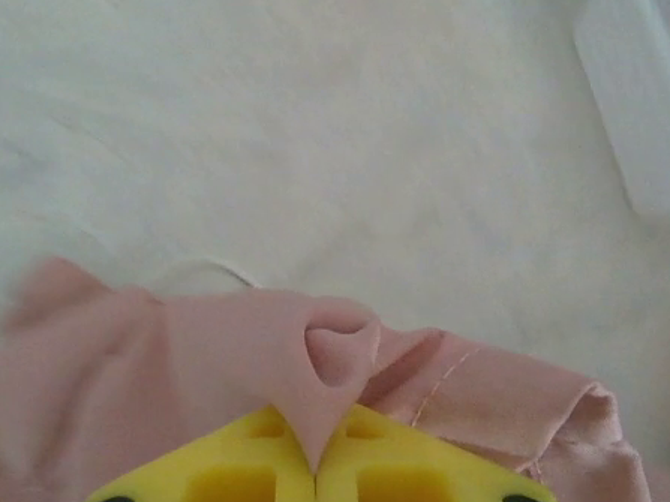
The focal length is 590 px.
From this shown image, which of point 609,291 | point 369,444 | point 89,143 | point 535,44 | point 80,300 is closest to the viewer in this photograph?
point 369,444

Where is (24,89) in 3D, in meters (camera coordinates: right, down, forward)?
(-0.192, -0.100, 0.349)

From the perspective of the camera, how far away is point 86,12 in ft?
1.244

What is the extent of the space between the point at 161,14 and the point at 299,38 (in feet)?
0.335

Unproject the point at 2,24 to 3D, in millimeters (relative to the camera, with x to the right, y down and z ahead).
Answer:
(-212, -144, 356)

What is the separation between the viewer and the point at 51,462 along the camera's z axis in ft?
0.883

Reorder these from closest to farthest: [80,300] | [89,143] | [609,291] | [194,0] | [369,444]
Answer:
[369,444] → [80,300] → [89,143] → [194,0] → [609,291]

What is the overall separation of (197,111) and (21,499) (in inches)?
9.59

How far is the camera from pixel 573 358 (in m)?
0.434

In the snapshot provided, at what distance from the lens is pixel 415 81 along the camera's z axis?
0.463 m

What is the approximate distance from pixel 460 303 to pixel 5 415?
0.928 feet

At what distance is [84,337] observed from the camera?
0.284 metres

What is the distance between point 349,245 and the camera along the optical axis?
15.67 inches

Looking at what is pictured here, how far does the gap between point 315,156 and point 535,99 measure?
0.719ft

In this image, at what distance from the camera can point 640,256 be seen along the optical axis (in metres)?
0.490

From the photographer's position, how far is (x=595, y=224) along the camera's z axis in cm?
48.3

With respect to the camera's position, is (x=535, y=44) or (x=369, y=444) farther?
(x=535, y=44)

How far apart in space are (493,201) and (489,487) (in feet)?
1.329

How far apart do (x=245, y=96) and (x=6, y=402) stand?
9.45 inches

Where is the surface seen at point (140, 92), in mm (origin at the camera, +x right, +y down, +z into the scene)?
(-128, -105, 377)

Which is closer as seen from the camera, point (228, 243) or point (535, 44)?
point (228, 243)

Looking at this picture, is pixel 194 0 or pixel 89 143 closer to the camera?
pixel 89 143

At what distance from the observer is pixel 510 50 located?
20.20 inches
